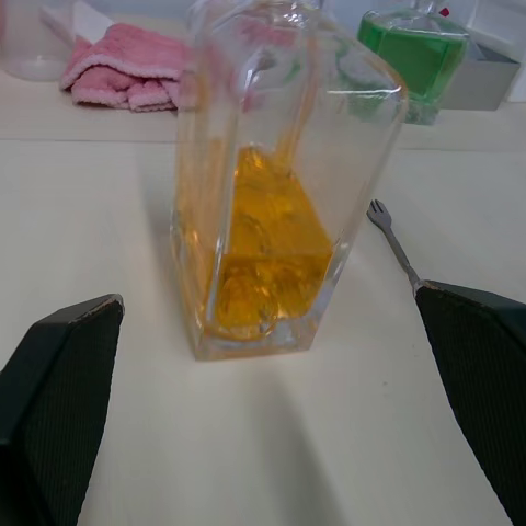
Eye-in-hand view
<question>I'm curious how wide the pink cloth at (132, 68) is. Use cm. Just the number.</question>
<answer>9.8</answer>
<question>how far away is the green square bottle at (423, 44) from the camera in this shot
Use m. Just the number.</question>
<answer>0.394</answer>
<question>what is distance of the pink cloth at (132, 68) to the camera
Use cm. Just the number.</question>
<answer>36.1</answer>
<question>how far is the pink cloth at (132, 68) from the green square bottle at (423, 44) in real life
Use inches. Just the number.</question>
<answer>10.3</answer>
